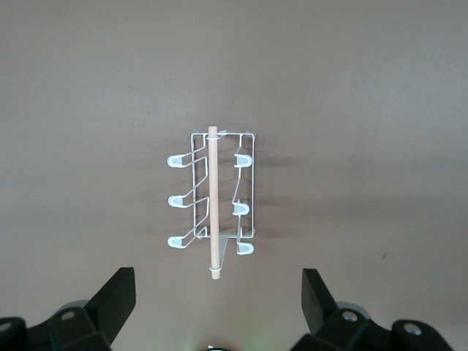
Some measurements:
Q1. Does the end effector need a leftward or rightward shift to align with the dowel? Tell me briefly.
A1. Left, no doubt.

Q2. What's the along-axis gap between the gripper tips and the dowel? Tell me briefly.
A2. Around 27.5 centimetres forward.

